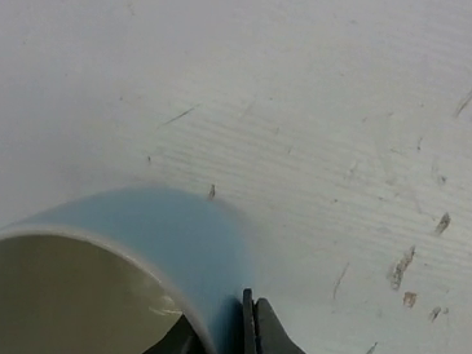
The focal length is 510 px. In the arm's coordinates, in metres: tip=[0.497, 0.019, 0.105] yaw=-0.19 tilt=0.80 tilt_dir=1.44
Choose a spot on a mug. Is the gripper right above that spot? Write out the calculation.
Mug: at (53, 301)
Going straight down, the gripper lands at: (227, 329)
Gap right in the image ≈ -0.057 m
Gap up in the image ≈ 0.005 m
Image right, in the arm's axes = (cos(yaw), sin(yaw)) = (cos(-0.19), sin(-0.19)) = (0.982, -0.189)
Image up, in the arm's axes = (-sin(yaw), cos(yaw)) = (0.189, 0.982)
Move = gap right × image right + gap up × image up = -0.057 × (0.982, -0.189) + 0.005 × (0.189, 0.982) = (-0.055, 0.016) m
Target = tip + move = (0.497, 0.019) + (-0.055, 0.016) = (0.442, 0.035) m
Length of the move = √((-0.055)² + 0.016²) = 0.057 m
Lined up (within 0.02 m)? 0.057 ≥ 0.02, so no
